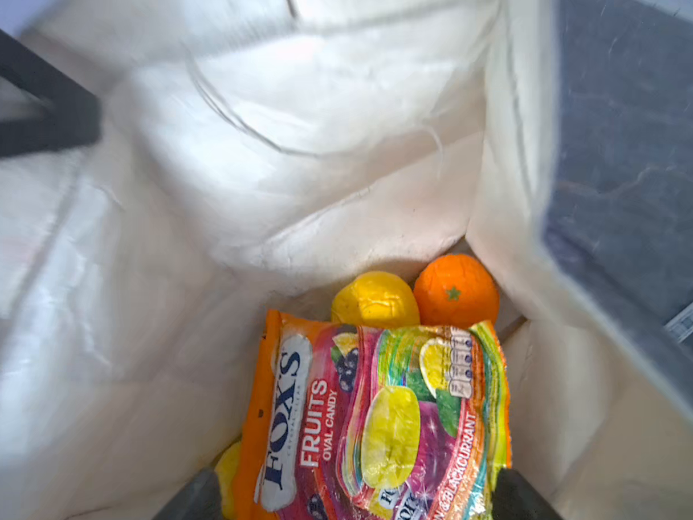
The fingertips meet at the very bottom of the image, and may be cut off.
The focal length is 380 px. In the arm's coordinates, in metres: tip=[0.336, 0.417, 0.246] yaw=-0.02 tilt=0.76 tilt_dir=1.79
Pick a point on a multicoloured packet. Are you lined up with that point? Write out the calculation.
Multicoloured packet: at (377, 450)
Where the gripper would land if lowered straight down: (399, 434)
Error right in the picture ≈ -0.013 m
Error up in the picture ≈ -0.008 m
Picture right, in the arm's axes = (cos(yaw), sin(yaw)) = (cos(-0.02), sin(-0.02)) = (1.000, -0.020)
Picture up, in the arm's axes = (-sin(yaw), cos(yaw)) = (0.020, 1.000)
Move = error right * picture right + error up * picture up = -0.013 * (1.000, -0.020) + (-0.008) * (0.020, 1.000) = (-0.013, -0.008) m
New position = tip + move = (0.336, 0.417) + (-0.013, -0.008) = (0.323, 0.409) m
Length of the move = sqrt((-0.013)^2 + (-0.008)^2) = 0.015 m
Lined up (within 0.02 m)? 0.015 < 0.02, so yes
